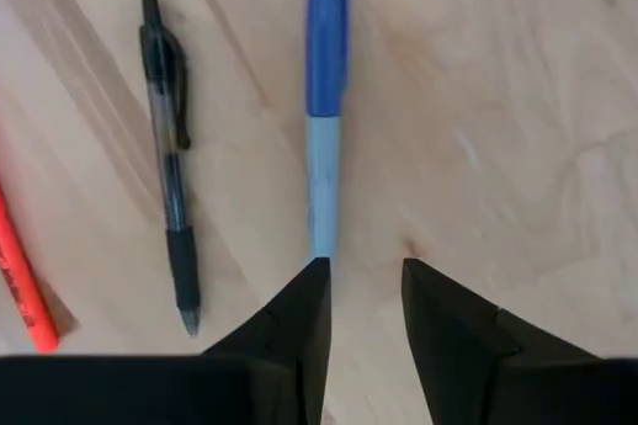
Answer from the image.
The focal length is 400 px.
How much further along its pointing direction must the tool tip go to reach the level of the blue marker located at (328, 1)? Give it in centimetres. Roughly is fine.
5 centimetres in the pointing direction.
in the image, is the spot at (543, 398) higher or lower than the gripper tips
In the image, the spot at (543, 398) appears lower than the gripper tips.
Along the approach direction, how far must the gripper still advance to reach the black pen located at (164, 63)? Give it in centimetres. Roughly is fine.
The black pen located at (164, 63) is 6 centimetres ahead.
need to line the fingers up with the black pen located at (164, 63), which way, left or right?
Confirmed: left.
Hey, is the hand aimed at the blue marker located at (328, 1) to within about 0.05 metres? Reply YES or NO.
NO.
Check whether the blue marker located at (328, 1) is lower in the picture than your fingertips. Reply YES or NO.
NO.
